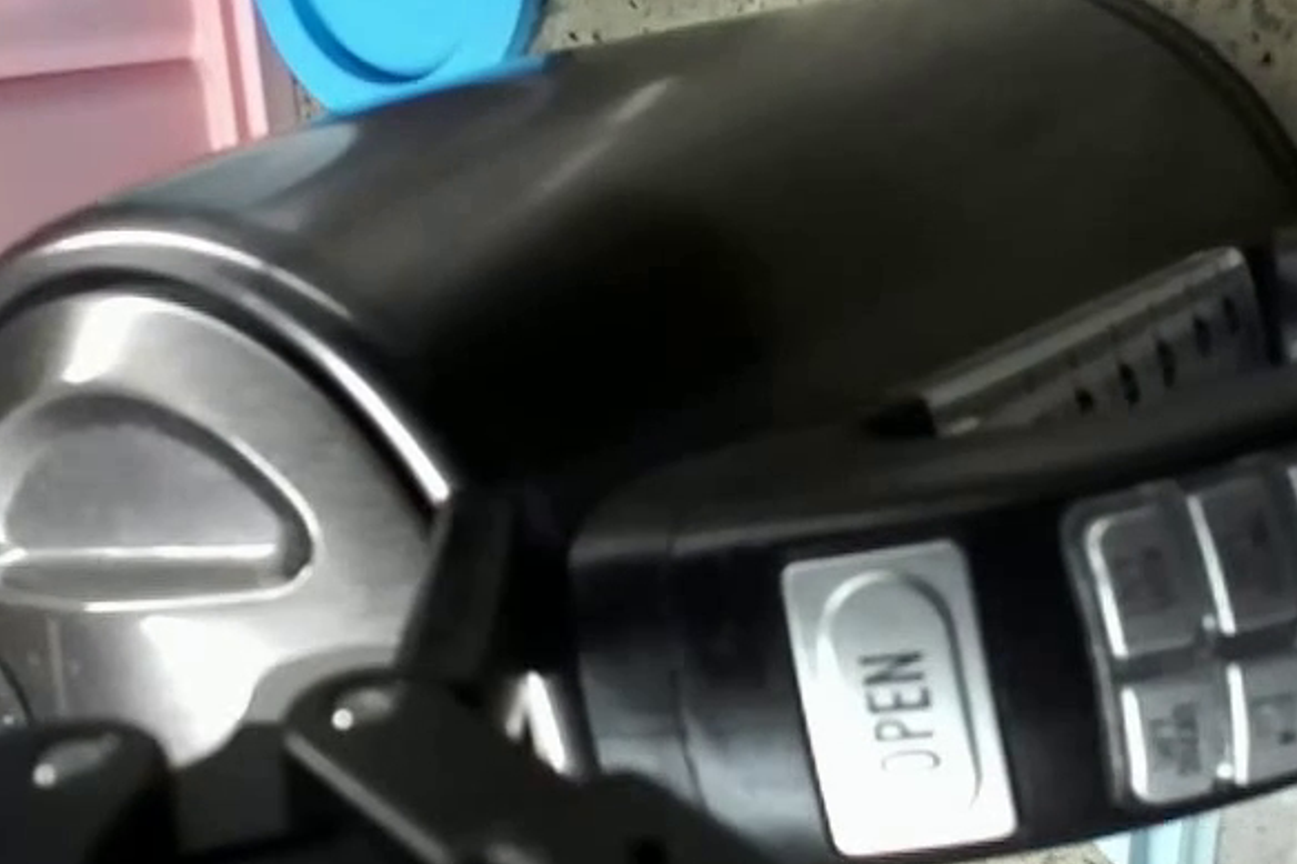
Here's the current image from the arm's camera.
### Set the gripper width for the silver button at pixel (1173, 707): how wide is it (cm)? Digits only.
1.1

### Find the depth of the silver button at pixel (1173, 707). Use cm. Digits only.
15.6

